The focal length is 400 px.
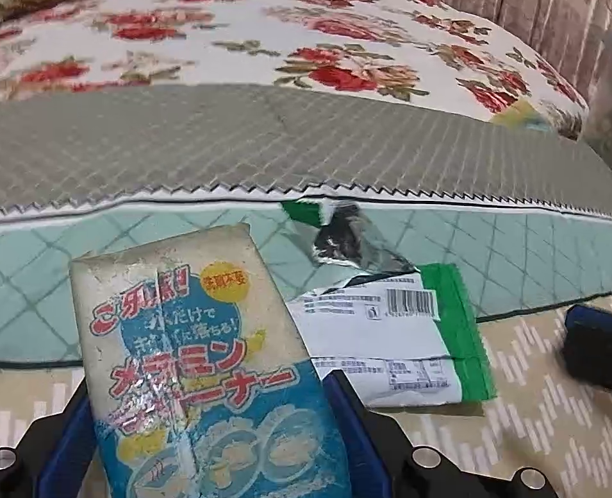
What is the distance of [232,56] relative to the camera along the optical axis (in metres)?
0.530

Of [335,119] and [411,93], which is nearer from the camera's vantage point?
[335,119]

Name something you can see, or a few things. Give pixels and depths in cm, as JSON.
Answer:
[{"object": "floral sheet", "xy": [226, 42], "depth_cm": 57.6}, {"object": "crumpled foil scrap", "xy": [338, 240], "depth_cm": 19.0}]

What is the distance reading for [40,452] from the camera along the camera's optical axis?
61 millimetres

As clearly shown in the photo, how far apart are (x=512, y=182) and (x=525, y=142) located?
13.5 centimetres

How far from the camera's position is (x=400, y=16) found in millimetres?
983

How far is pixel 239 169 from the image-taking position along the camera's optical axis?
21.5 cm

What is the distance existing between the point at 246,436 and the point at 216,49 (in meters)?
0.594

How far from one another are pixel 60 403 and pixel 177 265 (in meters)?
0.062

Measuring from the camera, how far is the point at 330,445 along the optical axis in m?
0.089

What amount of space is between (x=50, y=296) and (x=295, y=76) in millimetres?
456

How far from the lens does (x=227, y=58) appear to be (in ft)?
1.695

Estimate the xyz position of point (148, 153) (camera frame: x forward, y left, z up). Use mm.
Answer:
(211, 89, 57)

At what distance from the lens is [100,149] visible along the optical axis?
8.16 inches

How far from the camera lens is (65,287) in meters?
0.136

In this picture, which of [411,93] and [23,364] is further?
[411,93]

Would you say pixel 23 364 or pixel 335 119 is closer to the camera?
pixel 23 364

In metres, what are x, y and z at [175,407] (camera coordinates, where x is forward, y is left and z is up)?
(0.084, 0.030, -0.038)
